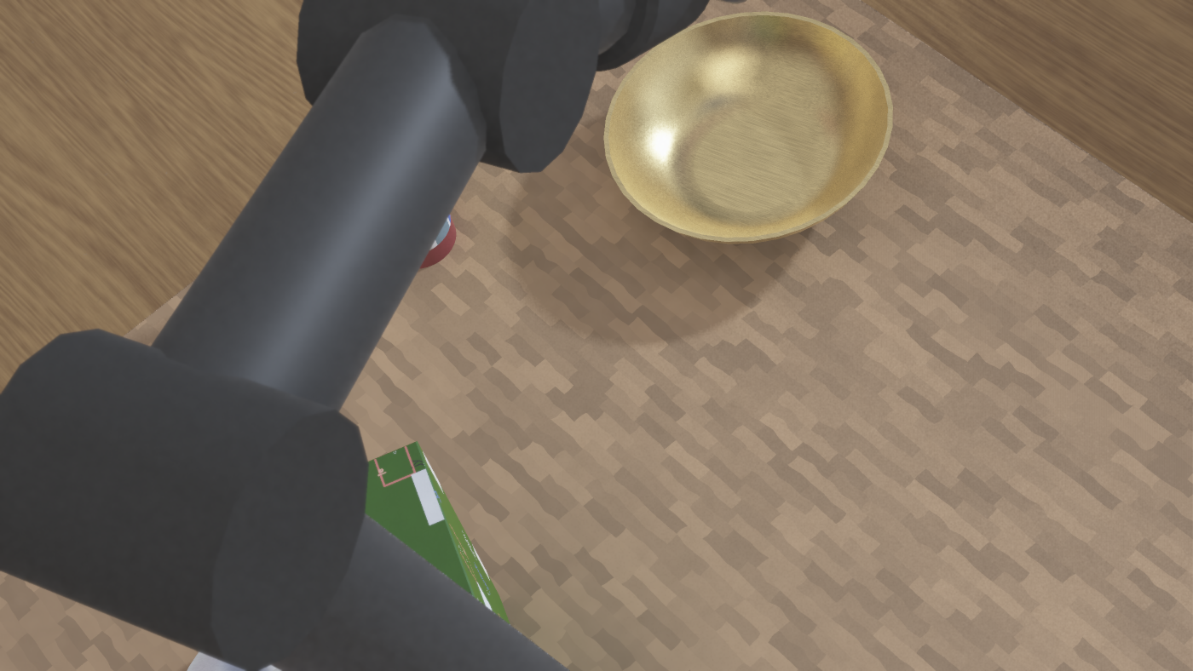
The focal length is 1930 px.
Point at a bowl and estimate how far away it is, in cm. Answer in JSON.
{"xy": [748, 127], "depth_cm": 121.5}
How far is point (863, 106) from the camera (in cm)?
118.1
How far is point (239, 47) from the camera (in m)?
2.33
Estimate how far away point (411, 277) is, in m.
0.56
